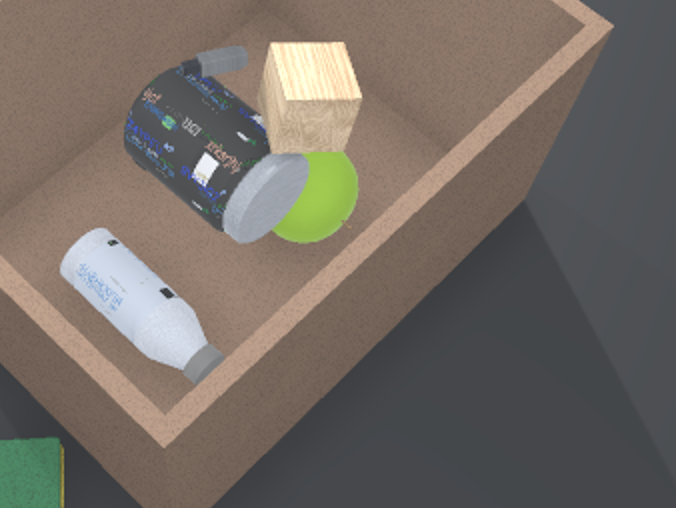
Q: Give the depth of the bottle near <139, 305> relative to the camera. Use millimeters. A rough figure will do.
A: Its depth is about 771mm.
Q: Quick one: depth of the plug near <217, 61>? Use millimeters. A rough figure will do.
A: About 756mm.
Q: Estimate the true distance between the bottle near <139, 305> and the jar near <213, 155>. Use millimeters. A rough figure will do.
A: 127mm
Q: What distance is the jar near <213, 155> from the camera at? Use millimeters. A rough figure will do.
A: Roughly 730mm from the viewpoint.
